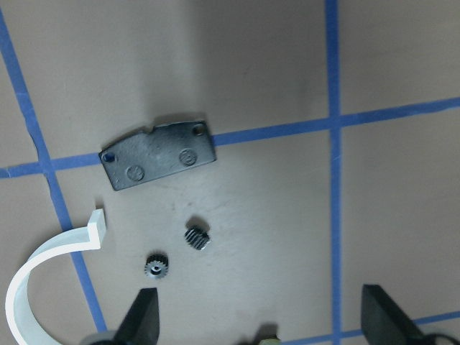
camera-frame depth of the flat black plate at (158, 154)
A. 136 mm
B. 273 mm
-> B
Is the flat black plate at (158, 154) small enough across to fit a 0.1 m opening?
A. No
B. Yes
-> B
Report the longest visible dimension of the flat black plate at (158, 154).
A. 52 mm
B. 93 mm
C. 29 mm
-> B
